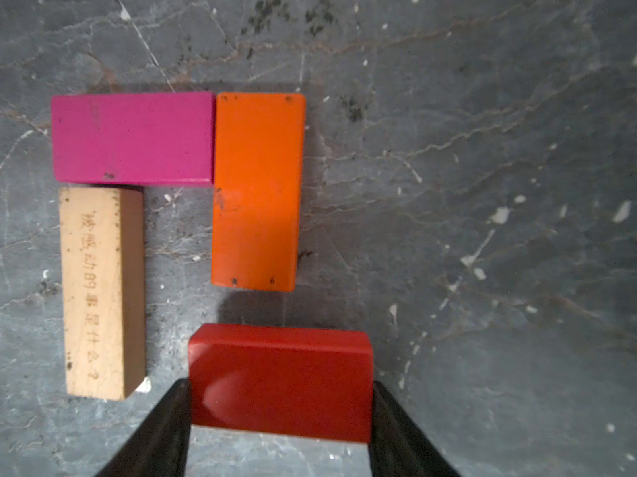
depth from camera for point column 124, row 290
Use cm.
about 9.2 centimetres
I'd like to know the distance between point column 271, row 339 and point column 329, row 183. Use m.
about 0.056 metres
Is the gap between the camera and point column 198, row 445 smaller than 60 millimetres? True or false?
false
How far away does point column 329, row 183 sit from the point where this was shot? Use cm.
about 10.2 centimetres
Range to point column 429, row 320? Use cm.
about 10.7 centimetres
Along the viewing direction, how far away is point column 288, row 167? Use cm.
about 8.7 centimetres
